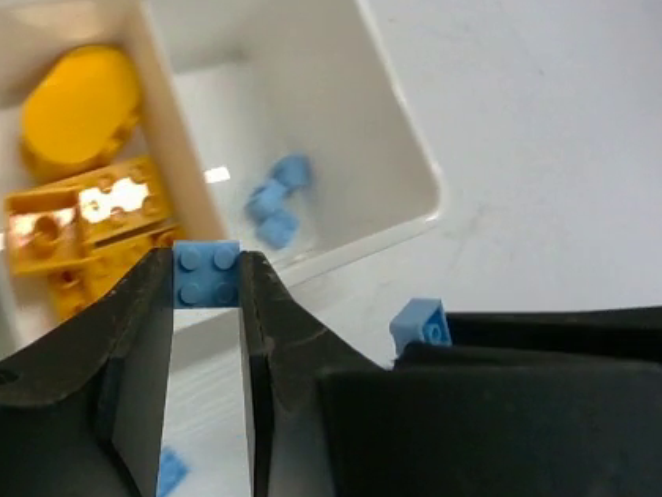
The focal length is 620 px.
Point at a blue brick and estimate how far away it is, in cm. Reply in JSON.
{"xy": [208, 272], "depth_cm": 14.7}
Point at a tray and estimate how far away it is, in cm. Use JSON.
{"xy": [350, 79], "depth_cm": 28.3}
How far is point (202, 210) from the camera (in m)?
0.26
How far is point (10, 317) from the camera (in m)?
0.21
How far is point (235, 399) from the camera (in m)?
0.30
